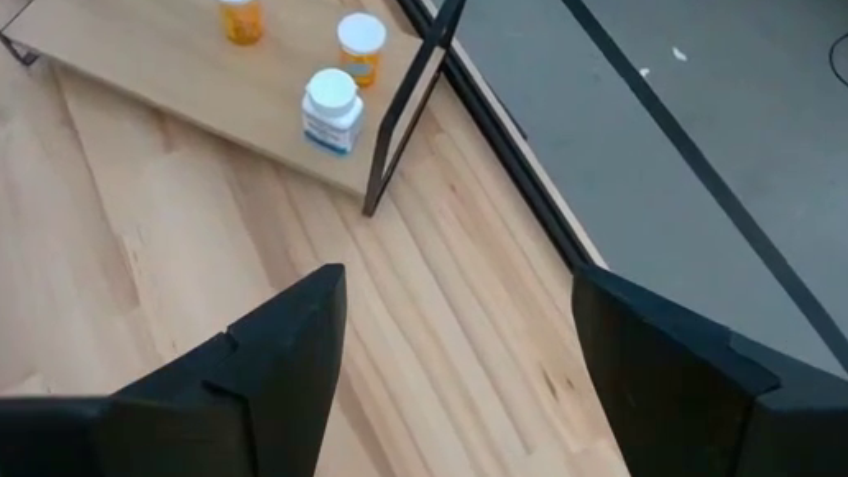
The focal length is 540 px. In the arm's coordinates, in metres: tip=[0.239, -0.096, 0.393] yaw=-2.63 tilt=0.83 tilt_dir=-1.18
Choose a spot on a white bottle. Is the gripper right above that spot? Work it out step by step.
White bottle: pixel (332, 106)
Where the gripper would land: (367, 414)
Gap right in the image ≈ -0.045 m
Gap up in the image ≈ 0.230 m
Image right, in the arm's axes = (cos(yaw), sin(yaw)) = (cos(-2.63), sin(-2.63)) = (-0.872, -0.490)
Image up, in the arm's axes = (-sin(yaw), cos(yaw)) = (0.490, -0.872)
Move = gap right · image right + gap up · image up = -0.045 · (-0.872, -0.490) + 0.230 · (0.490, -0.872) = (0.152, -0.179) m
Target = tip + move = (0.239, -0.096) + (0.152, -0.179) = (0.391, -0.275) m
Length of the move = √(0.152² + (-0.179)²) = 0.235 m
Lined up (within 0.02 m)? 0.235 ≥ 0.02, so no
